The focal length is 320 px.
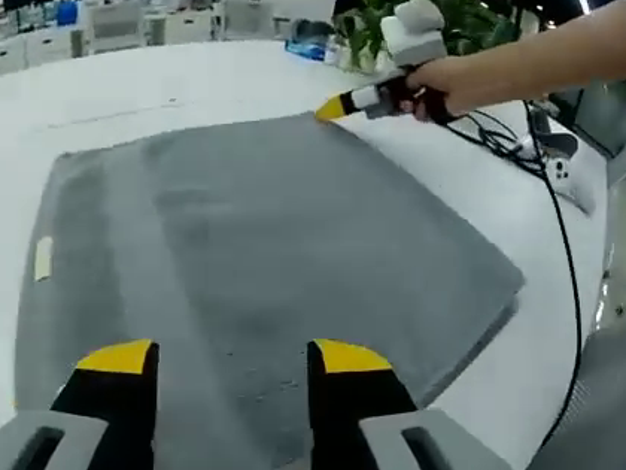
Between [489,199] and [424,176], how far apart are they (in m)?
0.100

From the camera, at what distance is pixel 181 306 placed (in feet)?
0.590

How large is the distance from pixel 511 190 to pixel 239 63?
0.646 meters

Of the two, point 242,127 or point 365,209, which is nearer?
point 365,209

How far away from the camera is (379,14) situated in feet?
1.827

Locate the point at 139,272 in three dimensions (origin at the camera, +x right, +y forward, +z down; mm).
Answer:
(-116, 190, 28)

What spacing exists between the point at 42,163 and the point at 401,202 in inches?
15.78

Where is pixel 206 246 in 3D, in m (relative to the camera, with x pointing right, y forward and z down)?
(-0.077, 0.221, 0.009)

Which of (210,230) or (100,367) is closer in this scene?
(100,367)

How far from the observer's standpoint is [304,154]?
35.4 cm

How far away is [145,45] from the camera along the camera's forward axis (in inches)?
76.50

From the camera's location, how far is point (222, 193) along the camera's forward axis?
27.1 cm

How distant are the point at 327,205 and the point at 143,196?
165 mm

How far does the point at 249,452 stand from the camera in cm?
12.7

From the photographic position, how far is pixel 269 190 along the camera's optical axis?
28.9 cm

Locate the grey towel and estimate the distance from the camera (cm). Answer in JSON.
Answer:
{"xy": [257, 255], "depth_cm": 22.6}

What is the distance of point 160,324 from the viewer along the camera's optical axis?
16.7cm

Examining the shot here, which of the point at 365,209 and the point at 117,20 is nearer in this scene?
the point at 365,209
